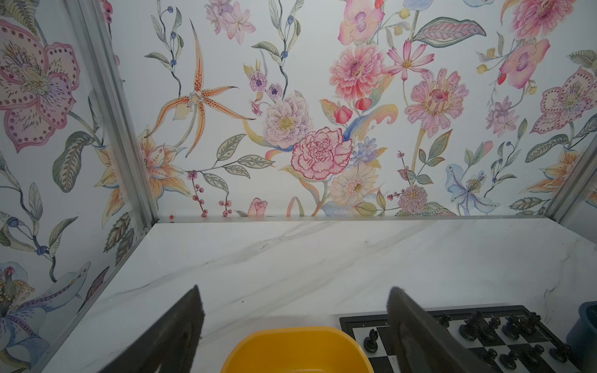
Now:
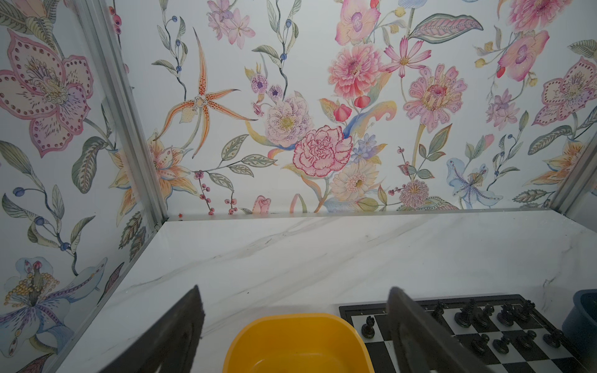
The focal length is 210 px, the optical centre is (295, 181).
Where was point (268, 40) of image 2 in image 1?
[269, 36]
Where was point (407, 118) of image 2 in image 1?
[408, 122]
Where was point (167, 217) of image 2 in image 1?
[157, 219]
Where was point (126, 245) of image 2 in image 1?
[112, 248]
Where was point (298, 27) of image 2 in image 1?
[301, 24]
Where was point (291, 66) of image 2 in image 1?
[292, 64]
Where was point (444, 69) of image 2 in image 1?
[447, 74]
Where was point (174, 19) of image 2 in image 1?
[170, 9]
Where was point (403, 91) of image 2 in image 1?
[404, 95]
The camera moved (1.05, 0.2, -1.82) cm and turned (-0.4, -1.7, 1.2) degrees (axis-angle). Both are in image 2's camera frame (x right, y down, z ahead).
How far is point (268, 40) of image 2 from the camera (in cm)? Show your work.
Match in image 1: (269, 36)
Lens distortion: small, but non-square pixels can throw off triangulation
Estimated depth ≈ 44.2 cm
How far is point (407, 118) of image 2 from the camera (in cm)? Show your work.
Match in image 1: (408, 122)
Lens distortion: small
With the camera's turn undone = (408, 122) rotated by (0.4, 1.7, -1.2) degrees = (415, 117)
Disparity in x = 415 − 407 = 8 px, too small to triangulate
Estimated depth ≈ 53.8 cm
